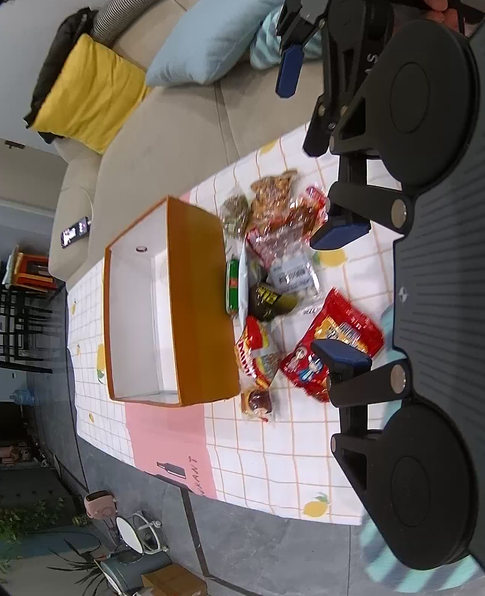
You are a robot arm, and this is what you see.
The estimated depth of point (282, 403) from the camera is 36 cm.
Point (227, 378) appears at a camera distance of 38 cm.
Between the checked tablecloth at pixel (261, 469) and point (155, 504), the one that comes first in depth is the checked tablecloth at pixel (261, 469).
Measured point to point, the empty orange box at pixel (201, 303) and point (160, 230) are 19 cm apart.
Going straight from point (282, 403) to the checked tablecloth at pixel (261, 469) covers 11 cm.
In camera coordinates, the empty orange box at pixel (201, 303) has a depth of 38 cm.
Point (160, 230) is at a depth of 48 cm.
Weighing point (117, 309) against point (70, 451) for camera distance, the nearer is point (117, 309).
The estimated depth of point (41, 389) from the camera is 299 cm.
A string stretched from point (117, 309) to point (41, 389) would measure 376 cm.
